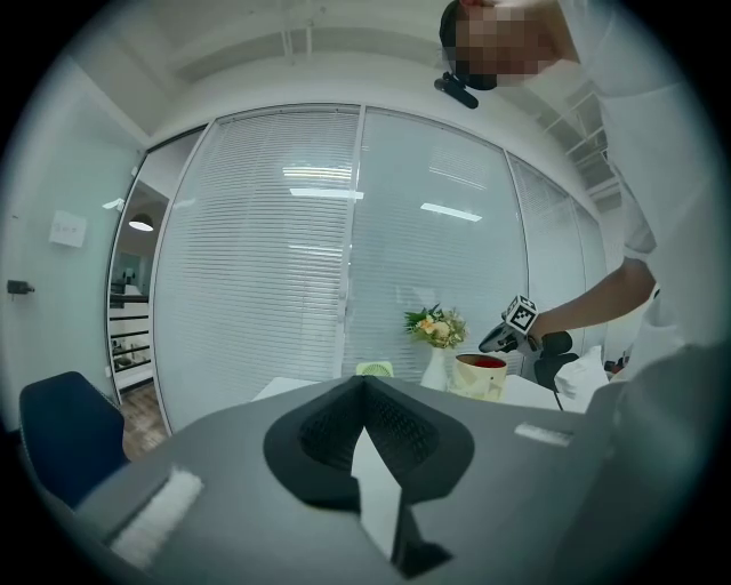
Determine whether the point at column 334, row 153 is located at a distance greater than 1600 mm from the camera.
nope

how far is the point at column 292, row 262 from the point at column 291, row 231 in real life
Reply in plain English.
Straight-line distance, the point at column 291, row 231 to the point at column 292, row 262: 137 mm.

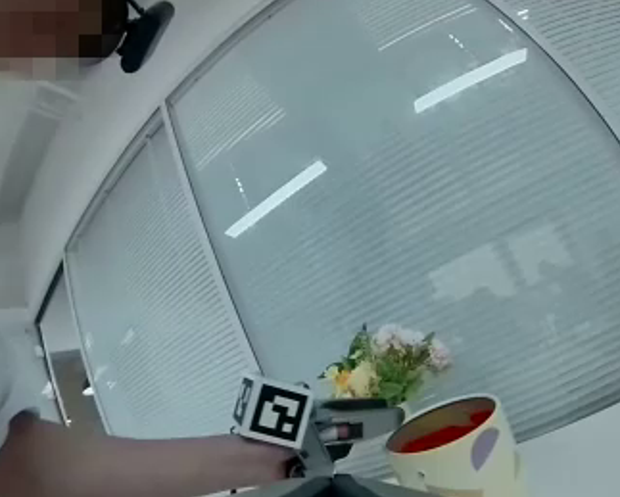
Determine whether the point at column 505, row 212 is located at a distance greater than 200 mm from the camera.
yep

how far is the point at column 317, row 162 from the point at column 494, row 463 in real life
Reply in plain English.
Straight-line distance, the point at column 494, row 463 to the point at column 317, row 162: 743 mm.

